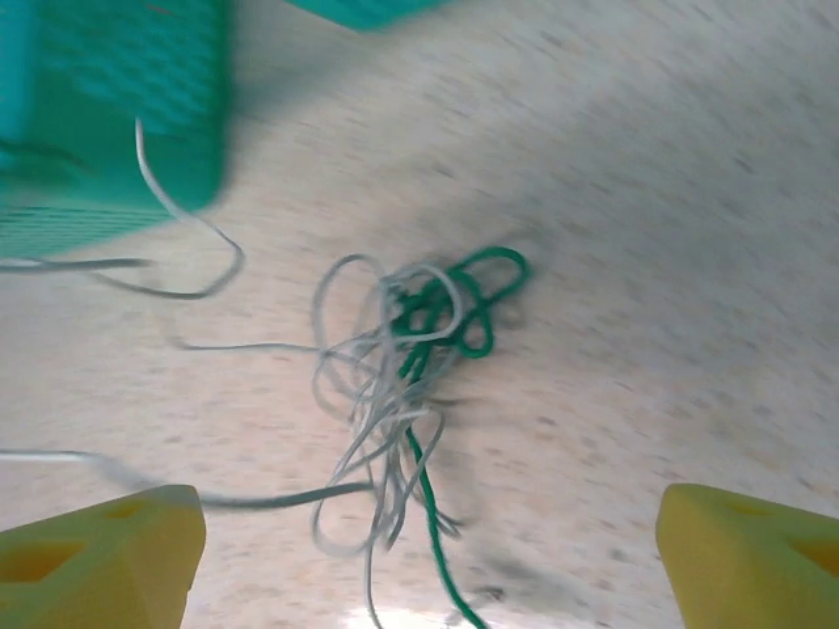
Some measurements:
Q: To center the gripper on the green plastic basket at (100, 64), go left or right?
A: left
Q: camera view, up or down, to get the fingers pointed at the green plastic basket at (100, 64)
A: up
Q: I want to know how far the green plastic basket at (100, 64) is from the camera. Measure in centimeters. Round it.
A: 18
